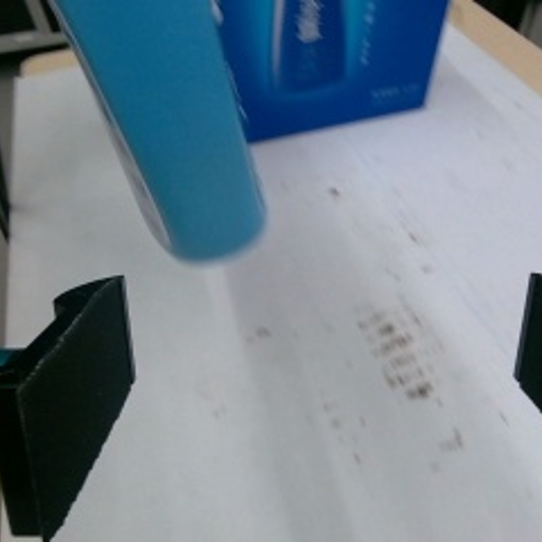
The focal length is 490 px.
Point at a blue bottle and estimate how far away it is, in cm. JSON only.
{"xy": [145, 41], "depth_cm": 12.7}
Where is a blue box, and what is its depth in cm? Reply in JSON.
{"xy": [330, 59], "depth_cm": 40.8}
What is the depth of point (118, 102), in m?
0.136
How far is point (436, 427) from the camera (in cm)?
27.4
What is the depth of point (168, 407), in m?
0.287
